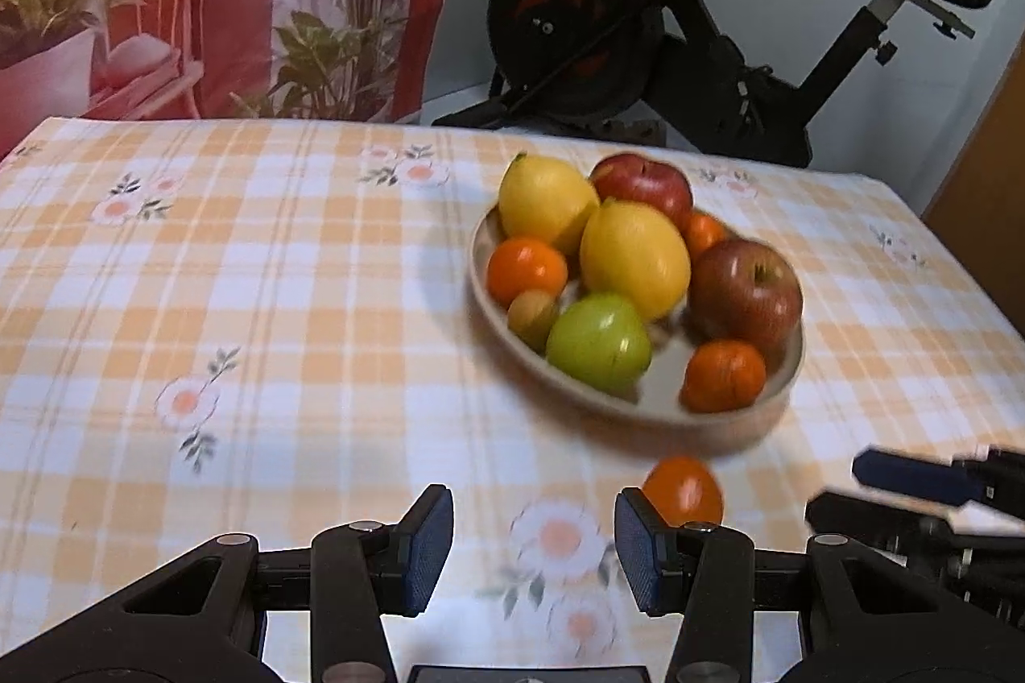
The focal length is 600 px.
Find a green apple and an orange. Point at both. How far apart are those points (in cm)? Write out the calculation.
Green apple: pixel (598, 341), depth ≈ 26.4 cm
Orange: pixel (522, 264), depth ≈ 30.3 cm
Offset in the image plane ≈ 5.2 cm
Depth offset = 30.3 − 26.4 = 3.9 cm
Straight-line distance = √(offset in the image plane² + depth offset²) = √(5.2² + 3.9²) = 6.5 cm
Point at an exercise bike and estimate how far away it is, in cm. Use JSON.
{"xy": [580, 43], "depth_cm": 123.8}
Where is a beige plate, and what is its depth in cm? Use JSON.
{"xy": [674, 330], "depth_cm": 33.3}
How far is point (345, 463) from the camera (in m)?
0.244
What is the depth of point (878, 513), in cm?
17.5
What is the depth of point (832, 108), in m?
1.244
